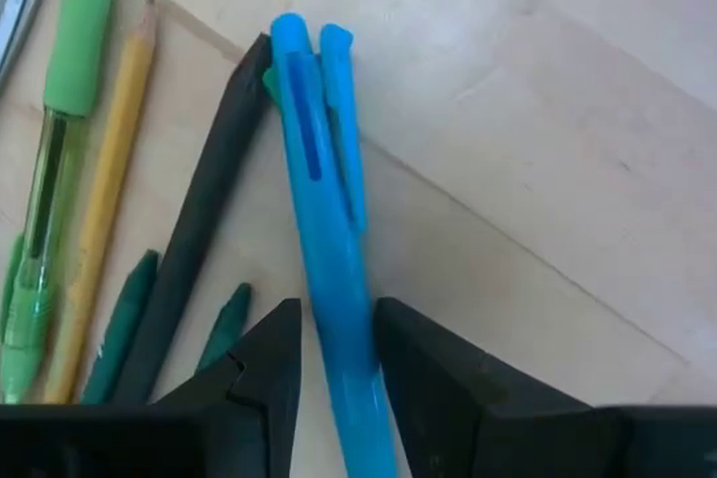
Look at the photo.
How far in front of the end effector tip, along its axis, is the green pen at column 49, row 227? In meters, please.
0.018 meters
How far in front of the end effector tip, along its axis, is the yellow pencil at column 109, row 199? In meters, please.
0.018 meters
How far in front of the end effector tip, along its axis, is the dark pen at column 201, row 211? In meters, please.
0.008 meters
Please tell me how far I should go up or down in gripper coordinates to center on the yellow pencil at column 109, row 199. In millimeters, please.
up 26 millimeters
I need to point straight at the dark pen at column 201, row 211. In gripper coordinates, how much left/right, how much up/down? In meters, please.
left 0.035 meters / up 0.025 meters
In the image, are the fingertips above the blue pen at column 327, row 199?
no
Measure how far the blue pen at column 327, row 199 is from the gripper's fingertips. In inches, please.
1.2 inches
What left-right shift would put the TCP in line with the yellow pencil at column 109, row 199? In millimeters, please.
left 62 millimeters
